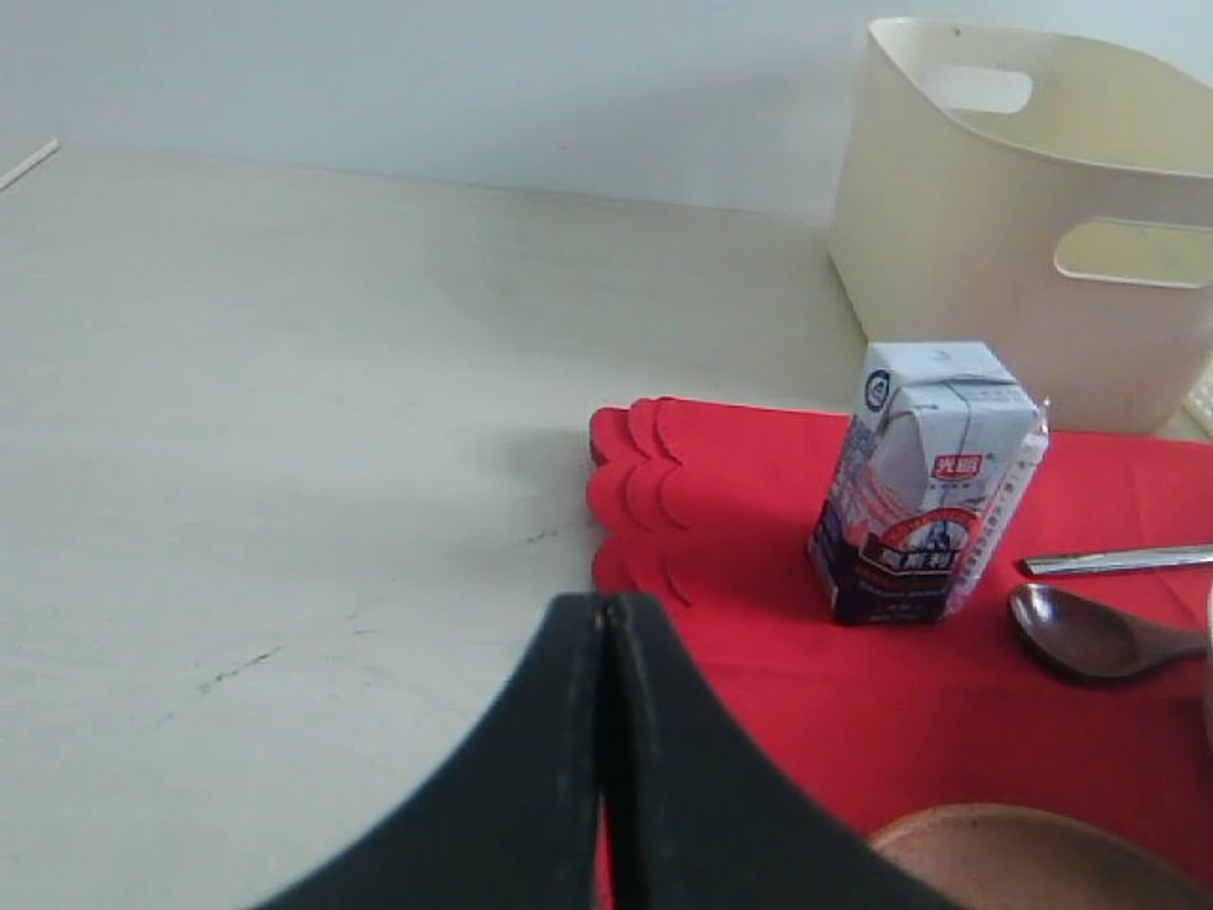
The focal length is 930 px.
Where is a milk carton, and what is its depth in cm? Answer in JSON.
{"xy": [944, 421], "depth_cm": 29.1}
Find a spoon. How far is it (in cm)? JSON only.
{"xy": [1088, 639], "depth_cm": 35.0}
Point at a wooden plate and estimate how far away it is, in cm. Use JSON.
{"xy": [995, 857], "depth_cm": 27.6}
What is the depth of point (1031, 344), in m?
0.437
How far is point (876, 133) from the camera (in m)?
0.528
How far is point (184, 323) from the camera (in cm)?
49.7
